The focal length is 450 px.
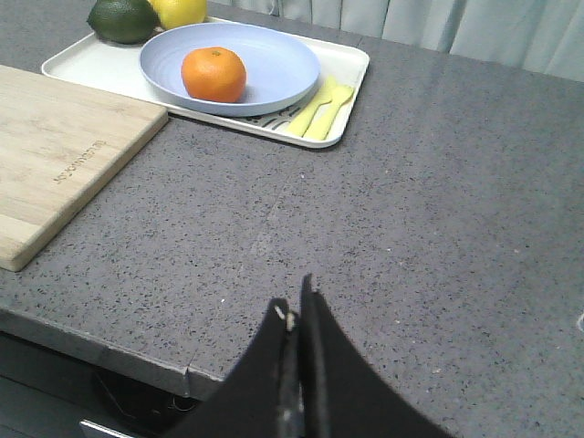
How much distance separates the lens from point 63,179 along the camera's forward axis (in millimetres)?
408

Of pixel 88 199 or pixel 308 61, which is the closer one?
pixel 88 199

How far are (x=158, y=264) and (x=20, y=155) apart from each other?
7.37 inches

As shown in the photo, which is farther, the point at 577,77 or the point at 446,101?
the point at 577,77

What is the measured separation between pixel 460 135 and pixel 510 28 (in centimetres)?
26.1

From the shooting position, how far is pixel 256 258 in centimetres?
37.5

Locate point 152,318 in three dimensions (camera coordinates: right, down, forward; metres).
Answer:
(-0.099, 0.080, 0.328)

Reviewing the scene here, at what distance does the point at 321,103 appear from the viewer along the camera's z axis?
0.565 metres

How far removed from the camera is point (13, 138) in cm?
44.5

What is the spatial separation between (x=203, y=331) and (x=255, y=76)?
1.276 feet

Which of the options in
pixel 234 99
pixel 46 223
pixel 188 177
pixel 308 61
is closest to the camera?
pixel 46 223

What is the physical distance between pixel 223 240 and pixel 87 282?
0.110 meters

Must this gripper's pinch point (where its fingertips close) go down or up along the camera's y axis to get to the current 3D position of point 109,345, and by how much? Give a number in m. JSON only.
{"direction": "down", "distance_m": 0.062}

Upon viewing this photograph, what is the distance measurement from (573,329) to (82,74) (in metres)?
0.586

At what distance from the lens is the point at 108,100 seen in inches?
19.93

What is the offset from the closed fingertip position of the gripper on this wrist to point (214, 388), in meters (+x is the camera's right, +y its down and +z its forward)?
(-0.053, 0.089, 0.187)

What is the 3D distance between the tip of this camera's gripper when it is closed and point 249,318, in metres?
0.225

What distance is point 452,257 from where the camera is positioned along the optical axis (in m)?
0.399

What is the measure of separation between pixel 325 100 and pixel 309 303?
49.2 centimetres

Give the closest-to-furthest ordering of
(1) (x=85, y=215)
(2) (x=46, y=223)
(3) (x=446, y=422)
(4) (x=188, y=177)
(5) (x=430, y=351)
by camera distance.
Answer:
(3) (x=446, y=422)
(5) (x=430, y=351)
(2) (x=46, y=223)
(1) (x=85, y=215)
(4) (x=188, y=177)

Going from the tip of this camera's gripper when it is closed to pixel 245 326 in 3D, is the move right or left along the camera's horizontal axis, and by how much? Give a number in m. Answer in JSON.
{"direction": "left", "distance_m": 0.035}

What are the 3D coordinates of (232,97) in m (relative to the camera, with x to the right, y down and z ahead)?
(-0.065, -0.126, 0.509)

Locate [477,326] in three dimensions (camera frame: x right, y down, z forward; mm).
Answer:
(145, 91, 349)

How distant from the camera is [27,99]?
493mm

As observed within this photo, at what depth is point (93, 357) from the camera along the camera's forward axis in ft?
1.066

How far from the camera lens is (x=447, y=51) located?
0.738m

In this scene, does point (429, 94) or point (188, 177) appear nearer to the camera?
point (188, 177)
